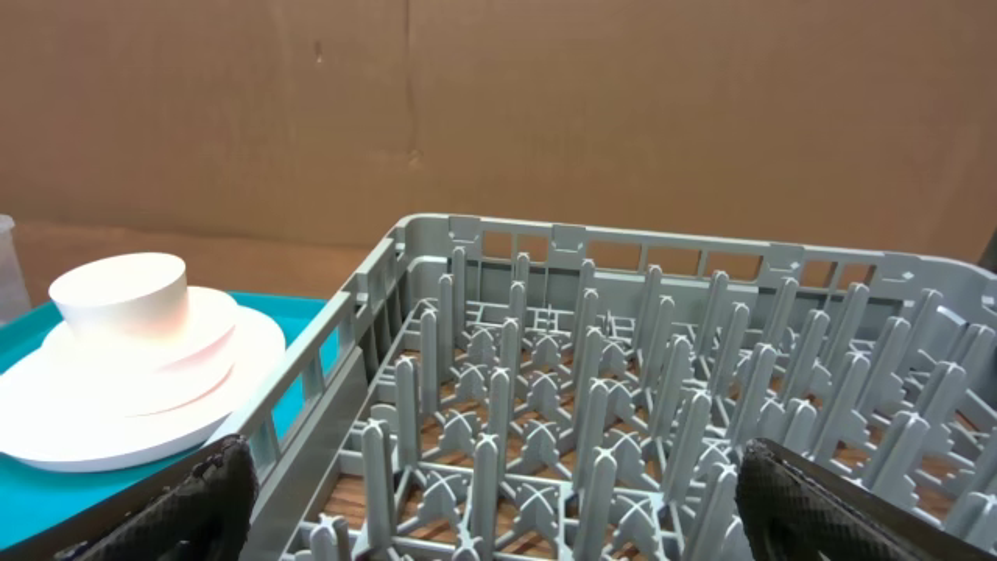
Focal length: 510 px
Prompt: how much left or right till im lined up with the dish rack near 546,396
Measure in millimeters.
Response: right 36 mm

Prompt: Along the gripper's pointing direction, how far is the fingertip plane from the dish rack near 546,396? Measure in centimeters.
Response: 22.4 cm

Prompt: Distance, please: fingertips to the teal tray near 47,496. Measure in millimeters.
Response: 338 mm

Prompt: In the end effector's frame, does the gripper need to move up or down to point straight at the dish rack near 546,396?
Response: down

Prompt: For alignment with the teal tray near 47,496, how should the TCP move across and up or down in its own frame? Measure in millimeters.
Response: left 260 mm, down 165 mm

